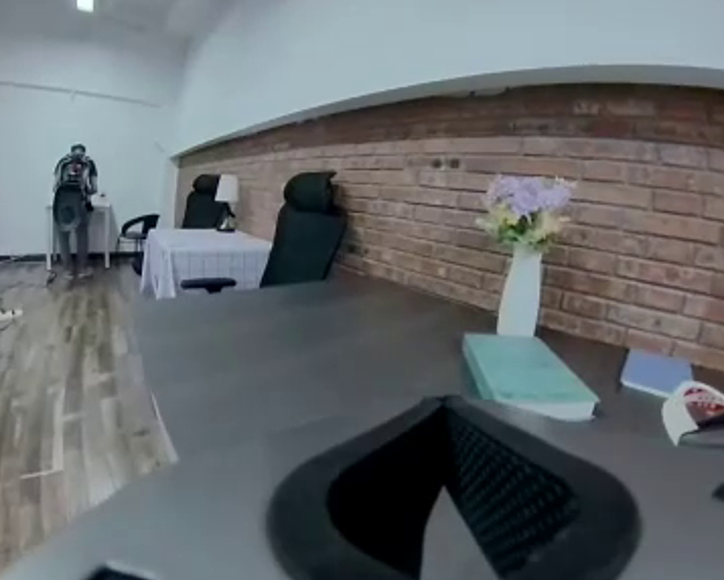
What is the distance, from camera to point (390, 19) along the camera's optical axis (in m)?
0.82

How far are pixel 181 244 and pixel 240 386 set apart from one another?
1.29m

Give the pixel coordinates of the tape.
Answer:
(702, 400)

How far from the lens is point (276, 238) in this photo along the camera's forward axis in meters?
1.40

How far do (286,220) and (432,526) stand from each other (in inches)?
51.41

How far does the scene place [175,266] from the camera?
51.58 inches

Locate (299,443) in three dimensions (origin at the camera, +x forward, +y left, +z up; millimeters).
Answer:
(348, 77, -176)

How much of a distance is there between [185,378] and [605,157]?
0.96m

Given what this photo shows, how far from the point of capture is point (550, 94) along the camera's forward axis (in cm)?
61.0

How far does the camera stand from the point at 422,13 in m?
0.72

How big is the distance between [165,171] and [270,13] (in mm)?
3021

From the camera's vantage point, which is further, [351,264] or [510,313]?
[351,264]

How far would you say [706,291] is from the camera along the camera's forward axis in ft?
1.35

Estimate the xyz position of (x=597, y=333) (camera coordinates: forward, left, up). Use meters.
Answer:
(0.618, -0.576, -0.126)

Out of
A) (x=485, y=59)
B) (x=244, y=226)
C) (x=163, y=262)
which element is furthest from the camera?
(x=244, y=226)

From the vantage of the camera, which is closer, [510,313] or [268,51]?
[510,313]

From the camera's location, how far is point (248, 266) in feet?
5.02

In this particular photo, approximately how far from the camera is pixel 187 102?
294.4cm
